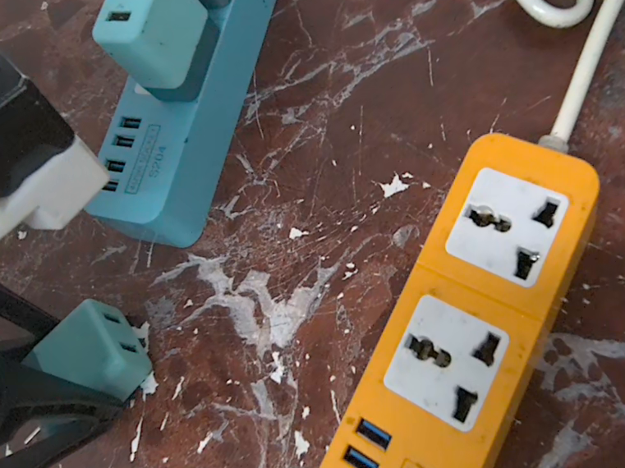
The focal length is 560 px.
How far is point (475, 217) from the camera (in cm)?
20.7
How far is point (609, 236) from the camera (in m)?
0.217
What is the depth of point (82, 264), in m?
0.296
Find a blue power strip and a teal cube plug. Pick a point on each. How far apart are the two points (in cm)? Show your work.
Blue power strip: pixel (169, 139), depth: about 26.3 cm
Teal cube plug: pixel (93, 351), depth: about 24.6 cm
Offset across the image: about 9.4 cm
Depth offset = 26.3 - 24.6 = 1.7 cm
Distance = sqrt(offset across the image^2 + depth offset^2) = sqrt(9.4^2 + 1.7^2) = 9.6 cm
